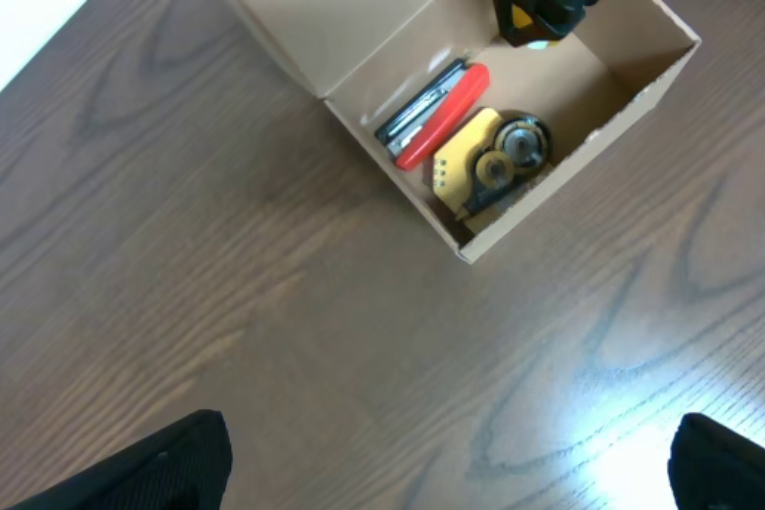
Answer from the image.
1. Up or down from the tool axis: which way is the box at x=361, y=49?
up
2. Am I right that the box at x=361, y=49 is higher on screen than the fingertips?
Yes
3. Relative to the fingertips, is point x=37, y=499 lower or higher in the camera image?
Lower
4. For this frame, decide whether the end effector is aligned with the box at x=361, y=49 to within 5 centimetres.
No
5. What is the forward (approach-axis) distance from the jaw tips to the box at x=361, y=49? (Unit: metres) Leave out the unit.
0.267
